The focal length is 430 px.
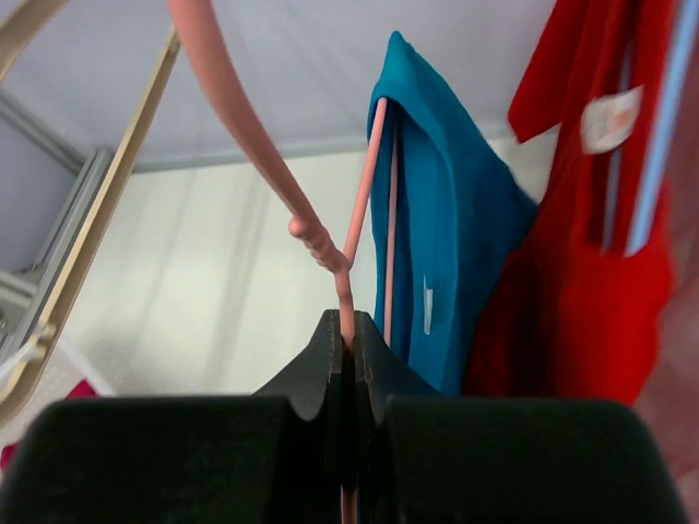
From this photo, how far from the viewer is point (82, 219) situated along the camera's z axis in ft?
2.497

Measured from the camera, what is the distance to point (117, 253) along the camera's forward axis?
722 millimetres

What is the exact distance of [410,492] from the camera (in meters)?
0.030

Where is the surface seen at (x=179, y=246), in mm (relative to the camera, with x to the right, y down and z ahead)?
(-283, -34, 693)

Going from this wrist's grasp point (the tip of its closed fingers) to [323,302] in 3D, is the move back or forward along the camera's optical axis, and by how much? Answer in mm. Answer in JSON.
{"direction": "forward", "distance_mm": 429}

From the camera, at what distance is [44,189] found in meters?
0.780

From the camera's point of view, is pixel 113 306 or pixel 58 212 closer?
pixel 113 306

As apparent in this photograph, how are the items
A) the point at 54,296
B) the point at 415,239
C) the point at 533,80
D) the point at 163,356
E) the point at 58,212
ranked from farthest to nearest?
1. the point at 58,212
2. the point at 163,356
3. the point at 533,80
4. the point at 54,296
5. the point at 415,239

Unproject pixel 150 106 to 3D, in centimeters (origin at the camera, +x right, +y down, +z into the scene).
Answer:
(-17.6, -13.8, 36.6)

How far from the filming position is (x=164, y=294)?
25.77 inches

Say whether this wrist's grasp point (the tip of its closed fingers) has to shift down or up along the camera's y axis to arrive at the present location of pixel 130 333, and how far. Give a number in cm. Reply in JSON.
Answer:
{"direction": "down", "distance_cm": 8.1}

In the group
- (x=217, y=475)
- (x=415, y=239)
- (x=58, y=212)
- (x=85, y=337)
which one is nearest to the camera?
(x=217, y=475)

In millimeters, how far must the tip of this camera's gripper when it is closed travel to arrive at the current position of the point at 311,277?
456

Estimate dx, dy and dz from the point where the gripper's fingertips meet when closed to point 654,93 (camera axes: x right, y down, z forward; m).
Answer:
(0.138, -0.098, 0.042)

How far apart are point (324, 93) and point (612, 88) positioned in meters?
0.483

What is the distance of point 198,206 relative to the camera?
0.726 m

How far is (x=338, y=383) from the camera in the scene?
0.087 m

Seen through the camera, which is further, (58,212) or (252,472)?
(58,212)

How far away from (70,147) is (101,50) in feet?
0.916

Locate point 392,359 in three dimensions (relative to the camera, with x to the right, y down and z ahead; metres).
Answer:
(0.009, 0.022, 0.100)

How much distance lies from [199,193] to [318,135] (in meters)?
0.230

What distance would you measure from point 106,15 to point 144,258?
0.348 meters

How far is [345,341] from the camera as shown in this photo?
4.51 inches

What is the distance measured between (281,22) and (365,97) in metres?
0.155

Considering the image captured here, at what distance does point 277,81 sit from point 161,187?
0.309m

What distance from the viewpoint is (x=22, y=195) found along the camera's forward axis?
0.741m
